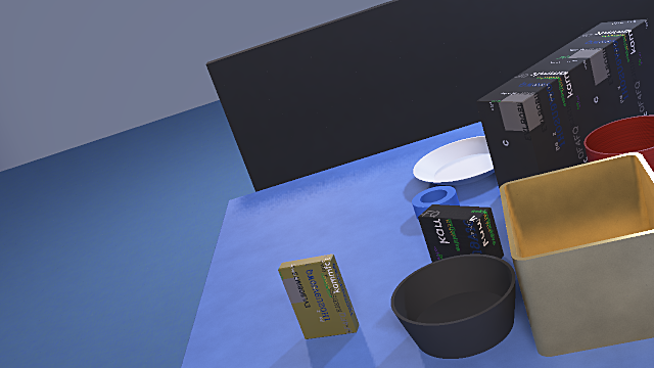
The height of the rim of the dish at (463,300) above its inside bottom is 3.2cm.
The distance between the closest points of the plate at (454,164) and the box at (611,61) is 2.2cm.
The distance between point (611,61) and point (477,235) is 29.8cm.
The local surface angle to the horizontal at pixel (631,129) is 90 degrees.
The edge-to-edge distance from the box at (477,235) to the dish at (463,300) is 3.7cm.
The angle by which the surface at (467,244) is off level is 90 degrees.
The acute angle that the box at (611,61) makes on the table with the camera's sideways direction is 39 degrees.
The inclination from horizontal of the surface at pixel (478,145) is 35 degrees.
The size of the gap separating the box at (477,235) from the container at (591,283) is 2.9cm.
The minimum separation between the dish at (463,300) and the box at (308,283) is 4.9cm.
